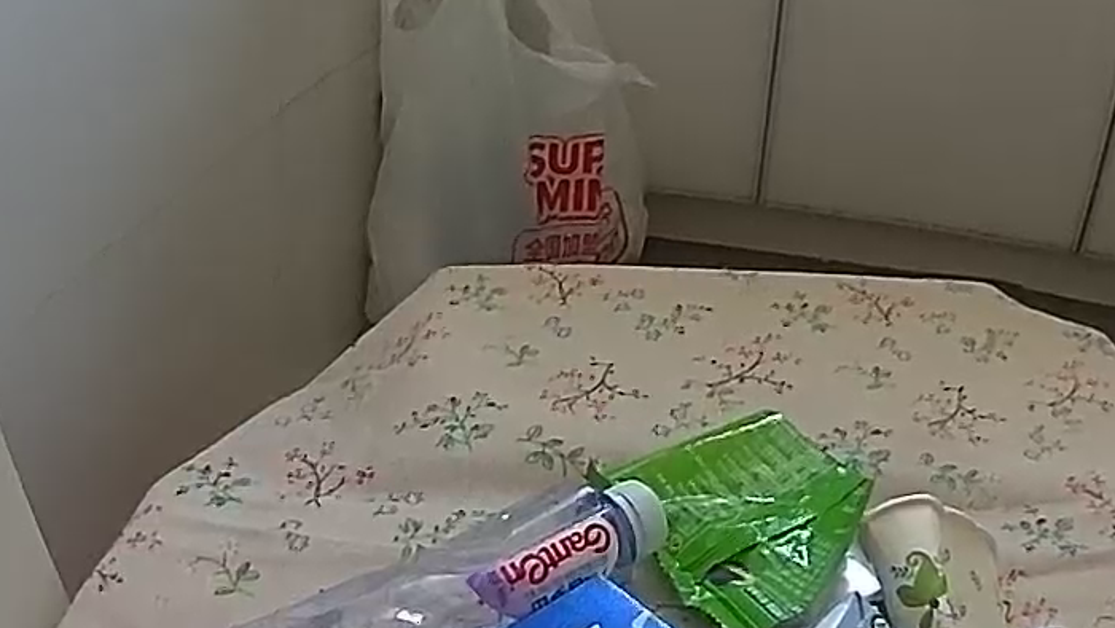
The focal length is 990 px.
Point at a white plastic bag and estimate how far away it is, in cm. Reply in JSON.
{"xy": [510, 153], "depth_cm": 91.6}
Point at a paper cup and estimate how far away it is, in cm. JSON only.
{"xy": [935, 563], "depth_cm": 34.2}
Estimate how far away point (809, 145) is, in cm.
108.6
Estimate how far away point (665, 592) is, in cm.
40.6
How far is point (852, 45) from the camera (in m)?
1.009
